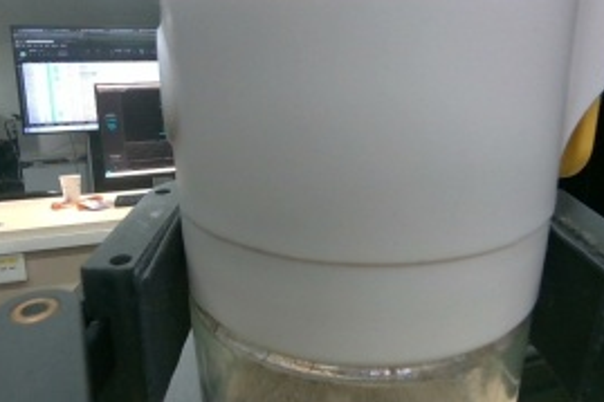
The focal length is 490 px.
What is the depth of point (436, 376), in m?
0.068
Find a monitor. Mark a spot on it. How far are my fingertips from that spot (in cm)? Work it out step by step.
Where the fingertips would meet: pixel (353, 206), depth ≈ 11.4 cm
Monitor: pixel (68, 57), depth ≈ 327.4 cm
Forward = object depth − fingertip depth = 327.4 − 11.4 = 316.0 cm
Right of the fingertips ≈ -165.4 cm
Down from the fingertips ≈ -79.6 cm
Total distance = √(forward² + right² + down²) = √(316.0² + (-165.4)² + (-79.6)²) = 365.4 cm
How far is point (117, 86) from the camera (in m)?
1.593
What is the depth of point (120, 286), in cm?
7.0
